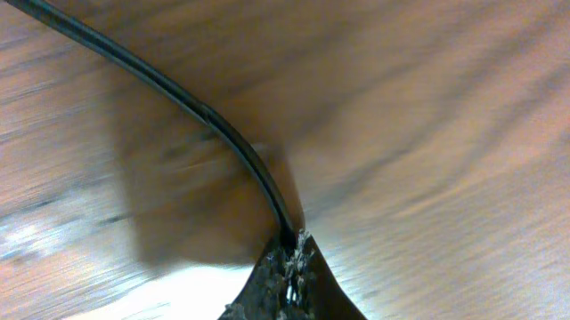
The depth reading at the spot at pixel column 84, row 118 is eight centimetres.
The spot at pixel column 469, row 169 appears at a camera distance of eleven centimetres.
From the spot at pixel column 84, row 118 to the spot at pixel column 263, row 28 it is six centimetres.
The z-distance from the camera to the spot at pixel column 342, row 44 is nine centimetres.
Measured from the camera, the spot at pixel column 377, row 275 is eleven centimetres away.
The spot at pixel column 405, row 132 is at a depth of ten centimetres.
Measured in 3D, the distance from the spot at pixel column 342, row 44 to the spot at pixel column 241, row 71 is three centimetres.
